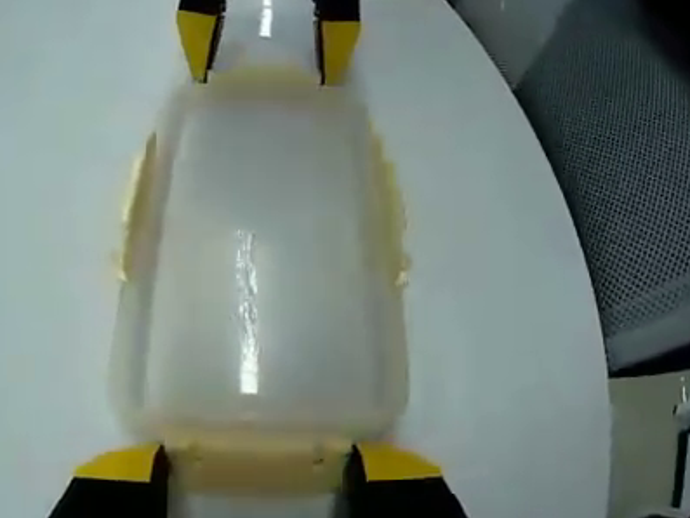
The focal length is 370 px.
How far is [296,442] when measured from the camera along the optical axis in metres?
0.11

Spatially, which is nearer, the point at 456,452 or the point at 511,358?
the point at 456,452

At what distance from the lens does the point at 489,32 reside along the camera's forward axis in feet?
1.07

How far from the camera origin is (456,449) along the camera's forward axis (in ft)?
0.43

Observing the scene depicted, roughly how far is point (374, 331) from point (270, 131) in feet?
0.37

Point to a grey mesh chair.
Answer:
(650, 186)

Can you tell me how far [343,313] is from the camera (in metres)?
0.14

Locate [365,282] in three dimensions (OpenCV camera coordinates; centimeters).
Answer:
(0.9, 1.0, 15.2)

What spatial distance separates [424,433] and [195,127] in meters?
0.18

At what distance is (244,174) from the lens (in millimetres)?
165

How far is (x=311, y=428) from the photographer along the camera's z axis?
11.6 cm

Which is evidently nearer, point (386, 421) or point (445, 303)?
point (386, 421)

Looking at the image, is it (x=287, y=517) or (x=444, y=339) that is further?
(x=444, y=339)

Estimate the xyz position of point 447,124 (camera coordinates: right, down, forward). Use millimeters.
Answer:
(66, -82, 211)

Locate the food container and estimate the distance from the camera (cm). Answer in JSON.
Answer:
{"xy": [254, 278], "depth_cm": 14.3}

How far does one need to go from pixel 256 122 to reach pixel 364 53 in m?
0.11

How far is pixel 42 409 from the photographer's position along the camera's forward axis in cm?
10.1

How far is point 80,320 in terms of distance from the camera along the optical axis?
0.12m

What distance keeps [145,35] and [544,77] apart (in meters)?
0.34
